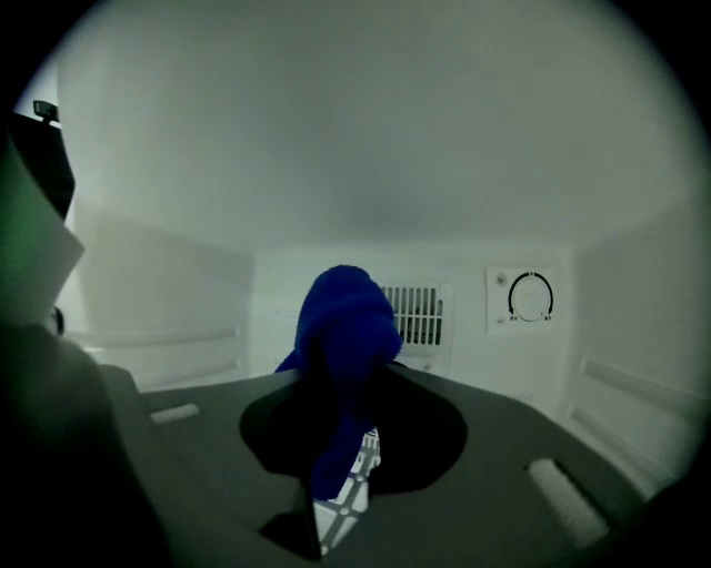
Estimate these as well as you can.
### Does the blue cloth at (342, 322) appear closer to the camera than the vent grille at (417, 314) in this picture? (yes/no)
yes

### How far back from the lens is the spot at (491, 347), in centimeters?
Maybe 10.8 cm.

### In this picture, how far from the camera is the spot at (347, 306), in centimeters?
About 7.7 cm from the camera.

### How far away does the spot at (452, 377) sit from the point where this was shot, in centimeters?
11.5 cm, roughly.

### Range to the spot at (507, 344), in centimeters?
Somewhere near 10.3 cm.

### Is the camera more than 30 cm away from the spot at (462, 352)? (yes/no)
no

